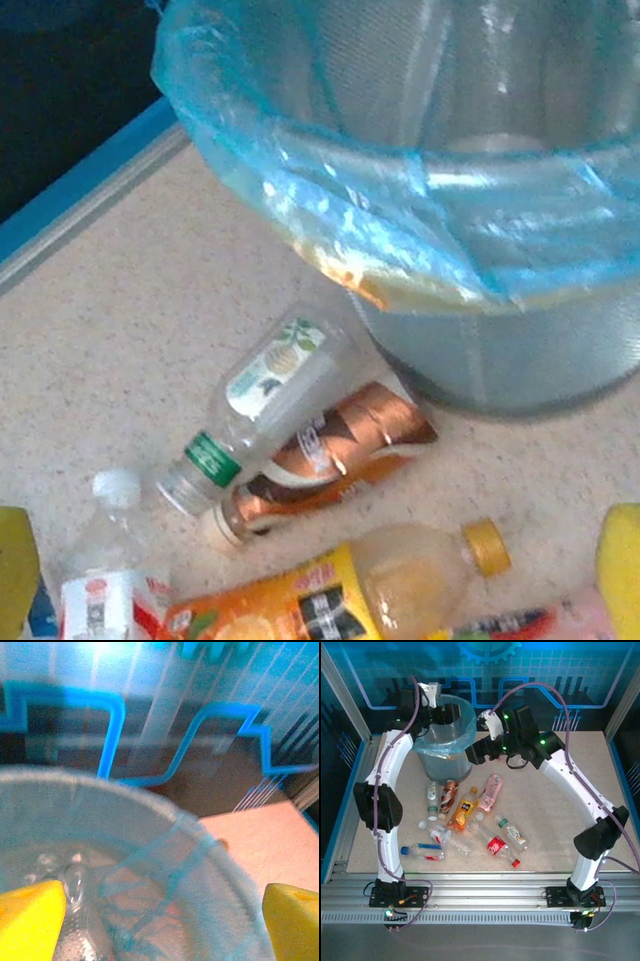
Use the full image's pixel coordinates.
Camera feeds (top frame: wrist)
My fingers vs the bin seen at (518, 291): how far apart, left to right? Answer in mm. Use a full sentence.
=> Relative to the jaws, the side-to-side position of the bin seen at (518, 291) is 78mm right.
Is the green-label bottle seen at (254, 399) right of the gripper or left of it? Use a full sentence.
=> Relative to the end effector, the green-label bottle seen at (254, 399) falls on the left.
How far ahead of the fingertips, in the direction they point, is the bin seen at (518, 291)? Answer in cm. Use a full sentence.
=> Along where the gripper points, the separation between its tips and the bin seen at (518, 291) is 15.0cm.
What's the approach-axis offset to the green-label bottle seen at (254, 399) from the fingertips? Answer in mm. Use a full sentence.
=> In the gripper's forward direction, the gap from the tips to the green-label bottle seen at (254, 399) measures 286mm.
